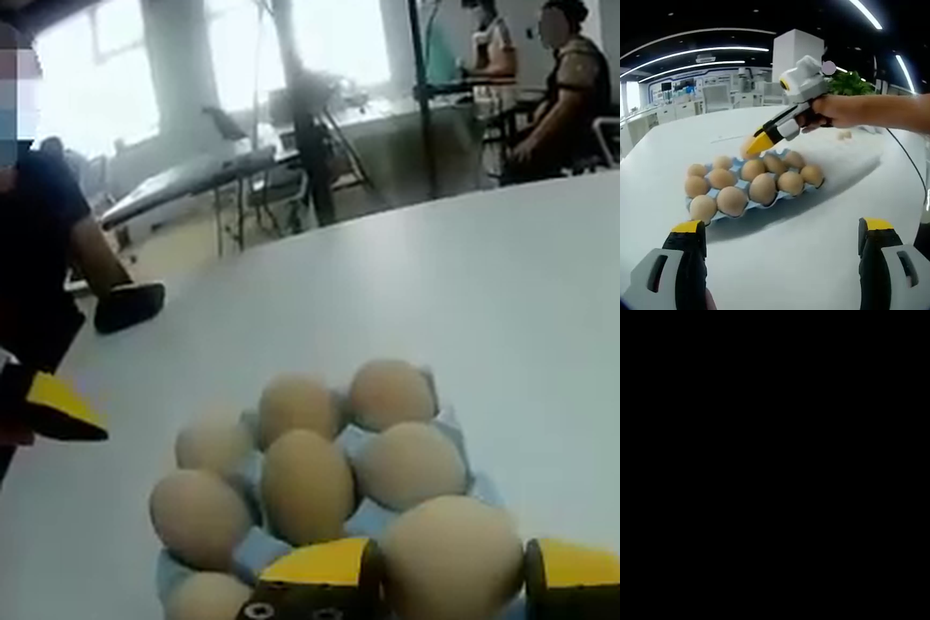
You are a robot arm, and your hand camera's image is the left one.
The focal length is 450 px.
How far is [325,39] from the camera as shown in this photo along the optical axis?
3688mm

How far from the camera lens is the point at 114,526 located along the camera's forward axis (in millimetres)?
242

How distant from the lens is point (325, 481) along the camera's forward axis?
6.63 inches

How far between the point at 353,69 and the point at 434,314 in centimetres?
412.7

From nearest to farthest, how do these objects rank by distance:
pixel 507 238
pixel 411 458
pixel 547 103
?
pixel 411 458 → pixel 507 238 → pixel 547 103

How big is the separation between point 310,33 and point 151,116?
1.662 m

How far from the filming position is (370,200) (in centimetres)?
208.6

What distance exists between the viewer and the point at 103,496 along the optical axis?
10.54 inches

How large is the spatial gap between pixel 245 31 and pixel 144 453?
433.2cm

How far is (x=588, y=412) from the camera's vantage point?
0.209 metres

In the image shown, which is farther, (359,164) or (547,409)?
(359,164)

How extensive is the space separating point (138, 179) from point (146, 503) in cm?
444.1

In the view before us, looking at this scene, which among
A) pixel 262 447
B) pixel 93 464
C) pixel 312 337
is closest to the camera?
pixel 262 447

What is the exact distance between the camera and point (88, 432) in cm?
20.5

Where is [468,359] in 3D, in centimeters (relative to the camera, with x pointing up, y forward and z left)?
(-3.3, 28.3, -10.4)

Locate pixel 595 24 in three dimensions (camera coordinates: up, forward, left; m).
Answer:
(2.509, 2.693, -2.149)

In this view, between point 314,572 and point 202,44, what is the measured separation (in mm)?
4565

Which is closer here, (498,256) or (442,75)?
(498,256)

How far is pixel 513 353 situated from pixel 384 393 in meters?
0.119

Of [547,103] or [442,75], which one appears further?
[547,103]

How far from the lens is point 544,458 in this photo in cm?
19.5

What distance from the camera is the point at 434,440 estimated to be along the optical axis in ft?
0.540

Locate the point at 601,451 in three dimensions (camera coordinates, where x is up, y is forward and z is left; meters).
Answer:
(-0.073, 0.184, -0.142)
